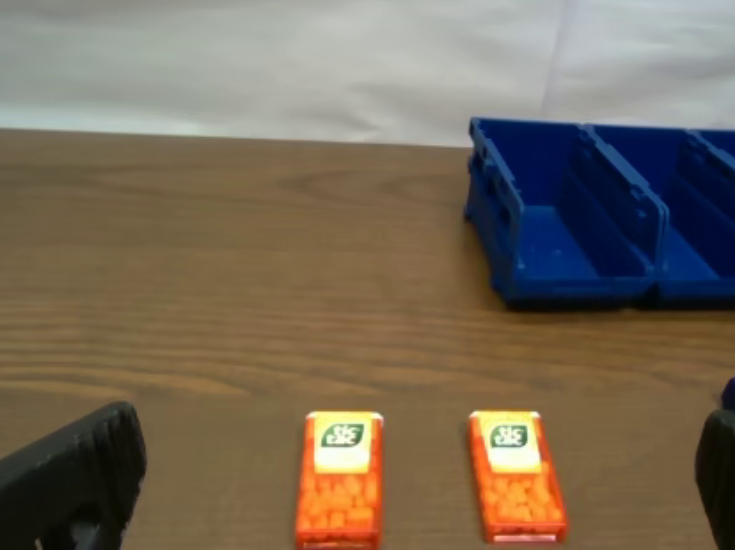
If the orange box seen at (517, 485) were pushed a little toward the left edge of the frame, would it get farther from the centre?
Answer: no
For someone behind the camera facing the same way, is the orange box seen at (517, 485) on their left-hand side?
Answer: no
Does the blue tray seen at (624, 213) lie within pixel columns 0 to width / 2?
Answer: no
